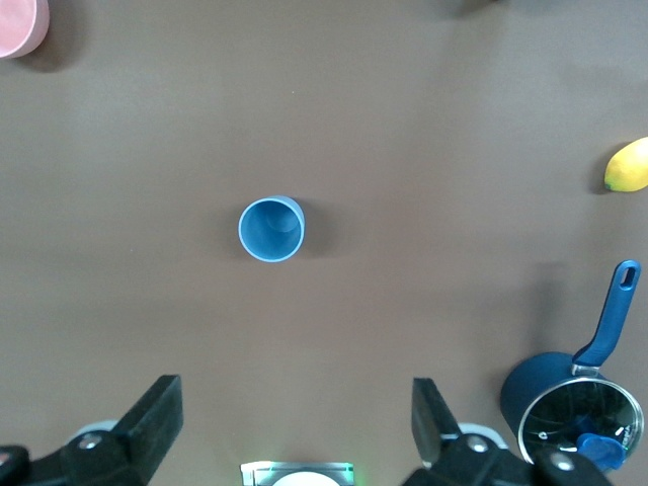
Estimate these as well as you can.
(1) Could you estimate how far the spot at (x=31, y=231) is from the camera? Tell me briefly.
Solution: It's about 0.595 metres away.
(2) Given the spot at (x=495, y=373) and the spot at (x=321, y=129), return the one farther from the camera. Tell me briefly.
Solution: That's the spot at (x=495, y=373).
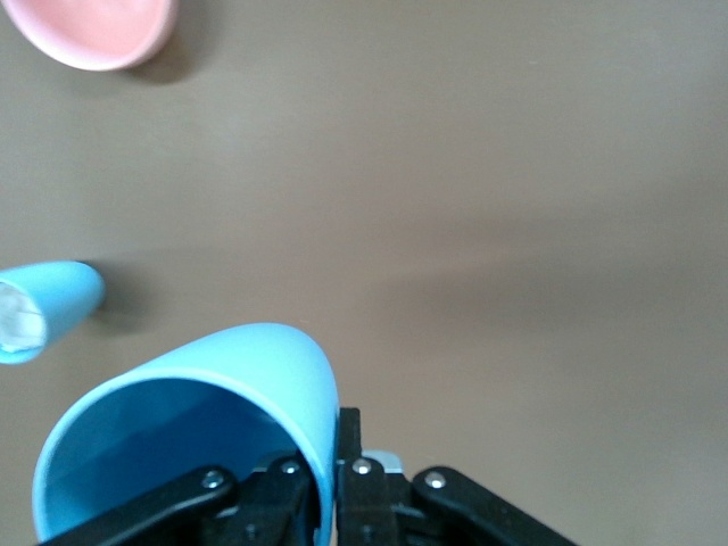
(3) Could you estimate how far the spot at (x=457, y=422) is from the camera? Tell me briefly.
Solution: It's about 0.507 metres away.
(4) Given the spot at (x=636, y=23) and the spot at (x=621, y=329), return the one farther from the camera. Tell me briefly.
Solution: That's the spot at (x=621, y=329).
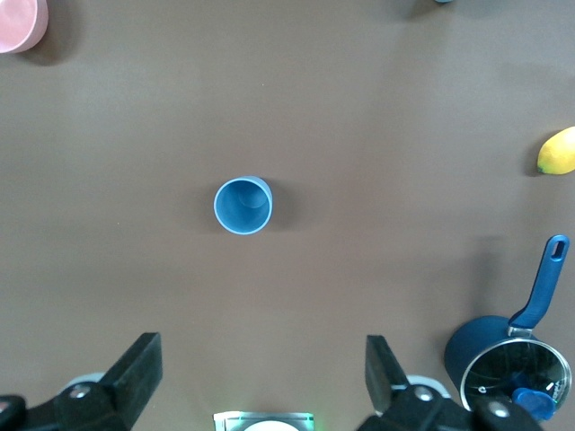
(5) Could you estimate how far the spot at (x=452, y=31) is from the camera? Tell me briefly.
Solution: It's about 0.512 metres away.
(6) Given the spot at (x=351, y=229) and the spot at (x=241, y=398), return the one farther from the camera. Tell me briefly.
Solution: That's the spot at (x=241, y=398).
